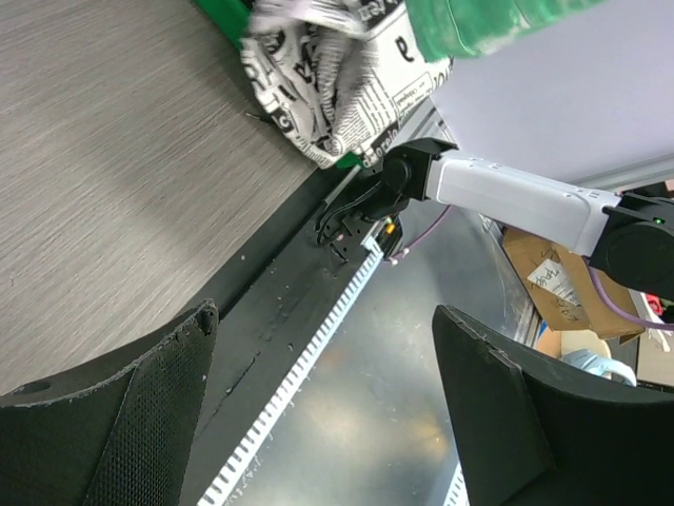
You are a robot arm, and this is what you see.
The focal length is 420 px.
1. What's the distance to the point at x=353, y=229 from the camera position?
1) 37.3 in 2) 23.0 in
2)
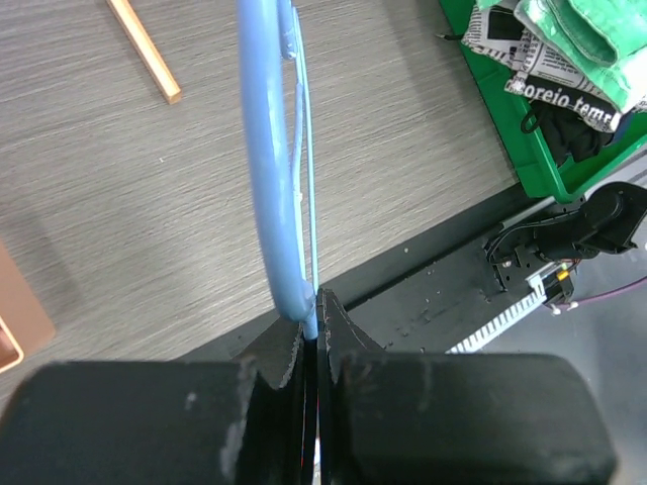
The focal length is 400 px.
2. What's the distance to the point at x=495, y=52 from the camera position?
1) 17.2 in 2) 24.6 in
1)
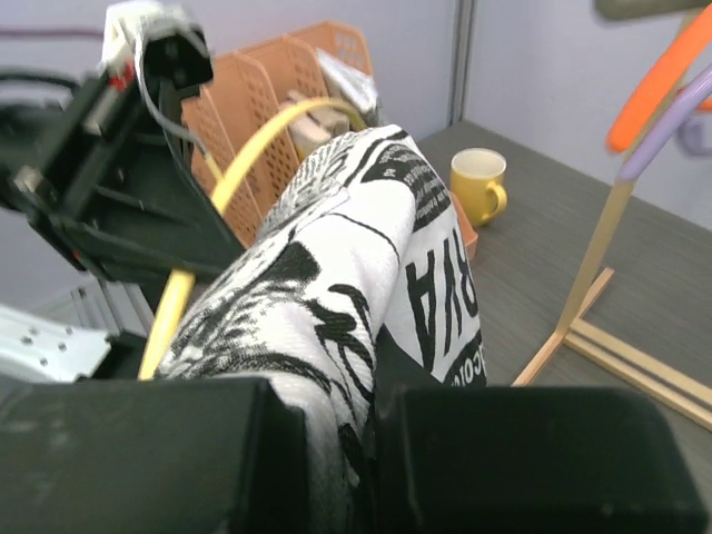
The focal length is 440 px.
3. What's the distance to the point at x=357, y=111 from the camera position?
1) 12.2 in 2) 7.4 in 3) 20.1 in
3)
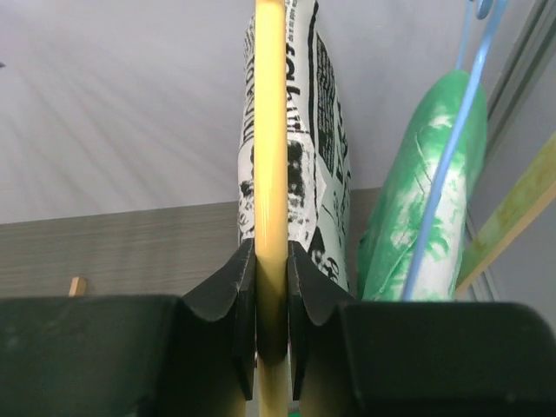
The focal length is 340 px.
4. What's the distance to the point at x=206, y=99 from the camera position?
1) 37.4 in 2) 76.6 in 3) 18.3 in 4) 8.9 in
3)
